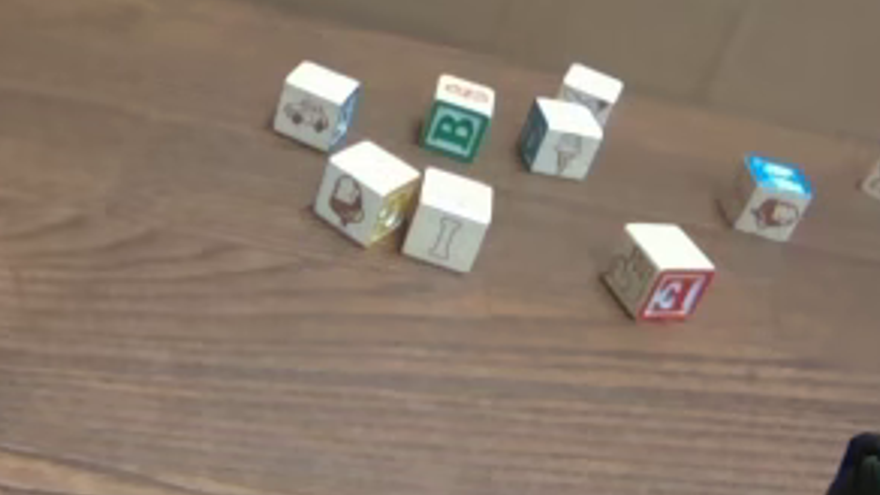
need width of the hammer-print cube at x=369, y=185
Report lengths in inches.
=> 1.5 in
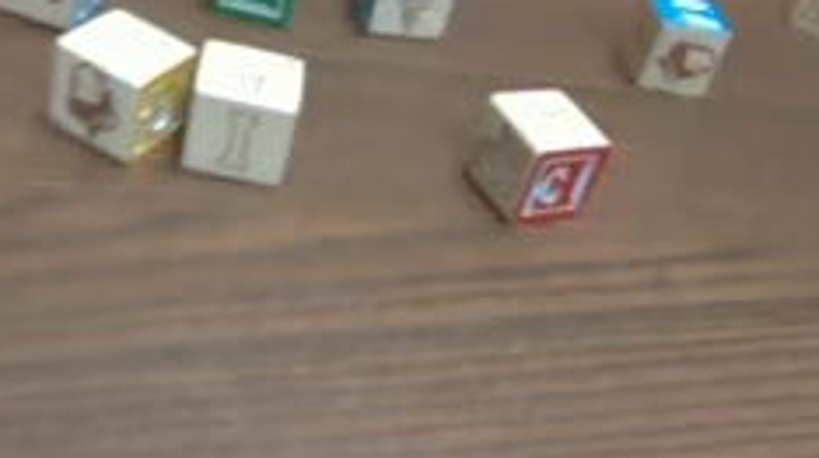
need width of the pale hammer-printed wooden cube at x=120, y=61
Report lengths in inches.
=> 1.6 in
